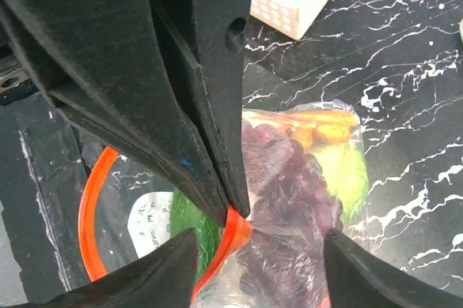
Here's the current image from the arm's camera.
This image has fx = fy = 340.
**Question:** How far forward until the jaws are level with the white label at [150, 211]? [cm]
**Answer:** 16.2 cm.

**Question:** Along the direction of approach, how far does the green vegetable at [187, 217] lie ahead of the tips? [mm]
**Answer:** 39 mm.

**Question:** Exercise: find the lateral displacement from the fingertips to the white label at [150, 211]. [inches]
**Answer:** 5.1 in to the left.

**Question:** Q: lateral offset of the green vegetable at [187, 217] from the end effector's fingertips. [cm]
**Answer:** 4.3 cm to the left.

